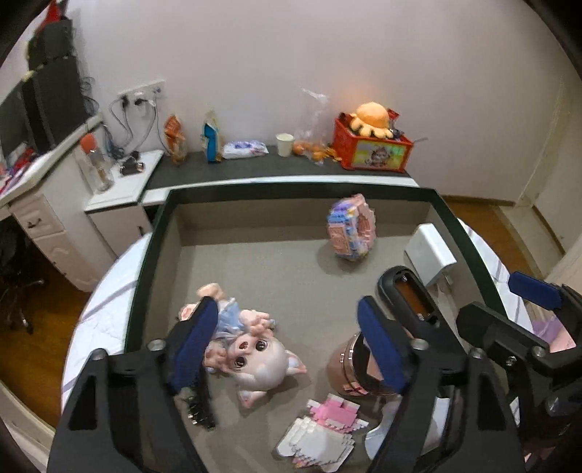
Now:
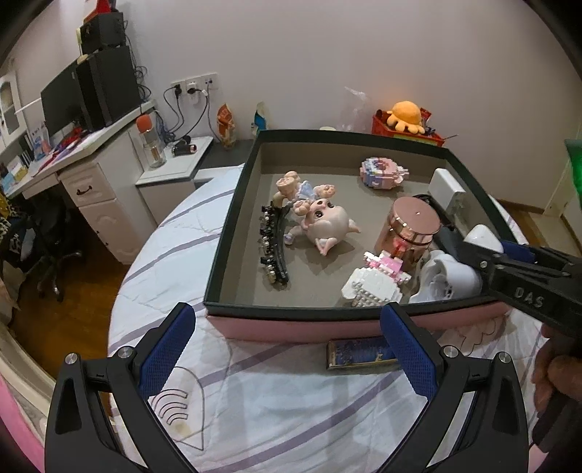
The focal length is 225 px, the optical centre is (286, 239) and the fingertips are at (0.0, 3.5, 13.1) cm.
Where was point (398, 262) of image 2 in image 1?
[351, 410]
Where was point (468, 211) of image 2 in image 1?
[456, 281]
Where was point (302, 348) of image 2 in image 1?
out of view
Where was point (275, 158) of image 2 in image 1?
[199, 222]
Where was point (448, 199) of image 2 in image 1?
[432, 272]
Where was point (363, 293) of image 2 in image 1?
[302, 457]
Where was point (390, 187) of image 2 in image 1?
[359, 258]
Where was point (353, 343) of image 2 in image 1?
out of view
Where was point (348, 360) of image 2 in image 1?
out of view
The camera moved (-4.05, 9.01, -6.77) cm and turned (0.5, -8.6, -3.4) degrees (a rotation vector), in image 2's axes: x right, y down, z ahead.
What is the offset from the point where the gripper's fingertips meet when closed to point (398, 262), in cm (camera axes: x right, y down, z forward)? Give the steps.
In image 1: (351, 410)
Lens distortion: too large to triangulate
Estimated depth ≈ 16.2 cm
Right of the camera ≈ 8.9 cm
Down from the camera ≈ 1.8 cm
Offset = (right, down, depth) - fingertips = (8.9, 1.8, 16.2) - (0.0, 3.5, 13.1) = (8.9, -1.7, 3.1) cm
Between the fingers? no
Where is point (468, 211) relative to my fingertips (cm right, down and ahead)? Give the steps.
In image 1: (456, 281)
Lens distortion: too large to triangulate
Estimated depth ≈ 21.7 cm
Right of the camera ≈ 23.6 cm
Down from the camera ≈ -3.6 cm
Offset = (right, down, depth) - fingertips = (23.6, -3.6, 21.7) - (0.0, 3.5, 13.1) = (23.6, -7.1, 8.6) cm
Between the fingers? no
